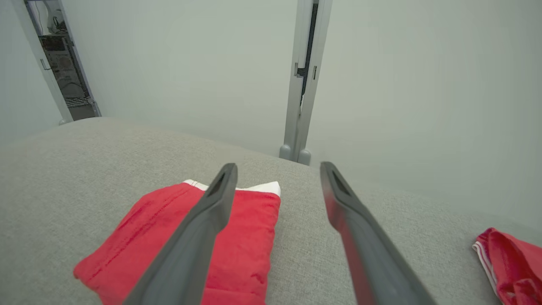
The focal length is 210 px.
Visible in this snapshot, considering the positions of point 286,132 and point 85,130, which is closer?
point 85,130

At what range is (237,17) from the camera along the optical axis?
1.878 ft

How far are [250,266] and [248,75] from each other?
577 mm

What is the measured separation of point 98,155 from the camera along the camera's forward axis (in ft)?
1.225

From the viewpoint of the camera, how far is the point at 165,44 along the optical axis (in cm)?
70.1

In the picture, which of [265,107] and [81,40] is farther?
[81,40]

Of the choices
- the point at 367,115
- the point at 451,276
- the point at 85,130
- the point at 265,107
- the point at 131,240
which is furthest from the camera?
the point at 265,107

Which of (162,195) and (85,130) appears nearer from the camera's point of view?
(162,195)

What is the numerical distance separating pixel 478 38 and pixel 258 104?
0.548m

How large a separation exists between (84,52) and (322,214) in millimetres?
1169

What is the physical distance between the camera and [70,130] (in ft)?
1.539

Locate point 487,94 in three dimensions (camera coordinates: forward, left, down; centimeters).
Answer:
(45.1, -49.0, -13.0)

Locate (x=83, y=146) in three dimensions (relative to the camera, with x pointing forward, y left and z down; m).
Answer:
(0.399, 0.368, -0.012)

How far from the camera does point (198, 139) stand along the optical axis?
1.507 feet

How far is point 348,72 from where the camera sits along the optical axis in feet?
1.763

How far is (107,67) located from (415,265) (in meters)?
1.165

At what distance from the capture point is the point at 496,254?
23.1 centimetres

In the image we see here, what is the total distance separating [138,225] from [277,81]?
20.68 inches

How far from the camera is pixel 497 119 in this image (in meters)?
0.464

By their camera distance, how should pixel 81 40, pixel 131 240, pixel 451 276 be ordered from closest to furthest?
1. pixel 131 240
2. pixel 451 276
3. pixel 81 40

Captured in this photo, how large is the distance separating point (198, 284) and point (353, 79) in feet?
1.905

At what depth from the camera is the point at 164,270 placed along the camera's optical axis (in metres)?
0.058

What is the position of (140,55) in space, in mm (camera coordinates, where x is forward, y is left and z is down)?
(761, 483, -360)
